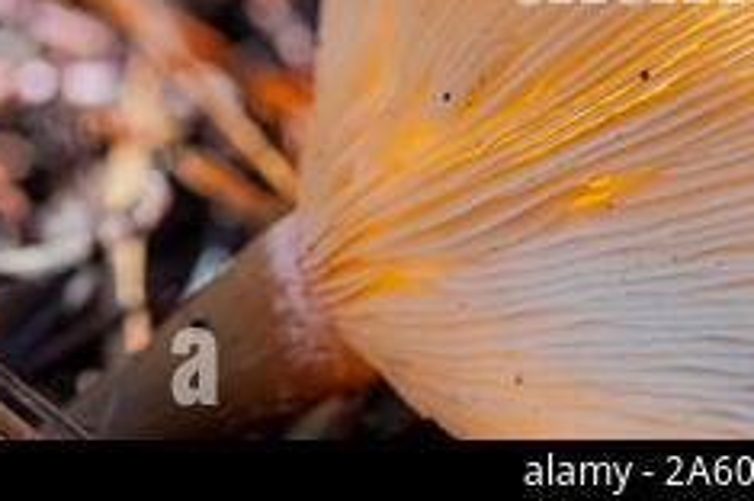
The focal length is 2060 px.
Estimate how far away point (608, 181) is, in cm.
11.6
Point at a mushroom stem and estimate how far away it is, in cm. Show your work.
Pixel: (239, 354)
Edges: (88, 428), (316, 306)
Size in pixels = √((316 − 88)² + (428 − 306)²) = 259 px
Actual size ≈ 1.6 cm
Distance = focal length × actual size ÷ size in pixels = 2060 × 1.6 ÷ 259 = 12.7 cm
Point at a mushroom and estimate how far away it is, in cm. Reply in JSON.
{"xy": [608, 97], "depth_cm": 11.5}
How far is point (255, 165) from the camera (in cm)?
15.2
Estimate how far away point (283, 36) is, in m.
0.170
